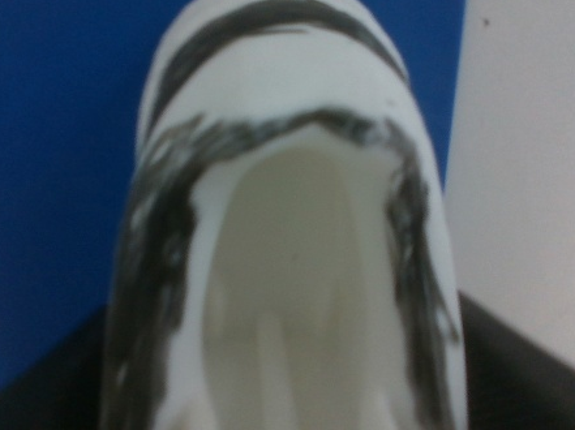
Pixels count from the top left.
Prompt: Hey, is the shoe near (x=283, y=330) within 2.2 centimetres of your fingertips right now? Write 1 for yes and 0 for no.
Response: 1

